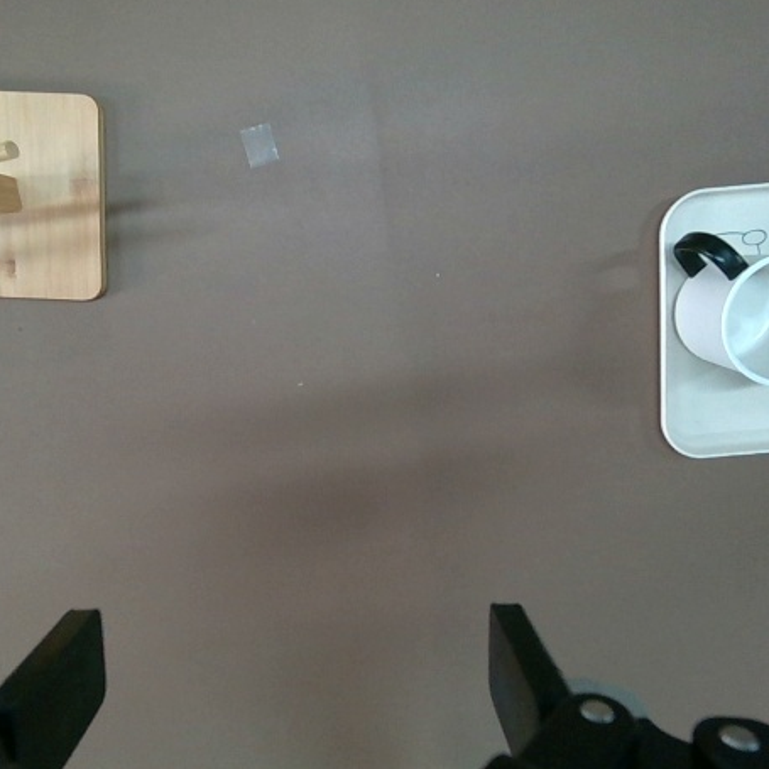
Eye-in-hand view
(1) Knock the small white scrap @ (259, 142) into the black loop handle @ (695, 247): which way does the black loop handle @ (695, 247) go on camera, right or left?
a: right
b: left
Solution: a
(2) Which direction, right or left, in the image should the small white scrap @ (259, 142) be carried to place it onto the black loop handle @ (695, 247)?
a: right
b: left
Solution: a
